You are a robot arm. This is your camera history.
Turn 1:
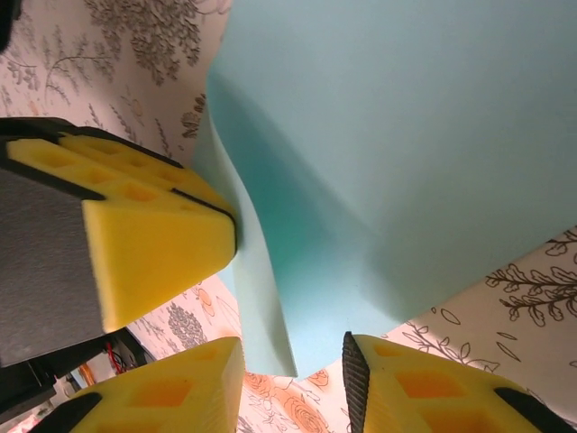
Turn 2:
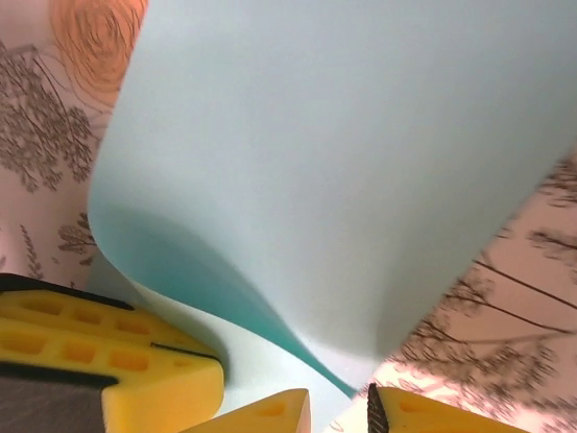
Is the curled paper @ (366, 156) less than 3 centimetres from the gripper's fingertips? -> No
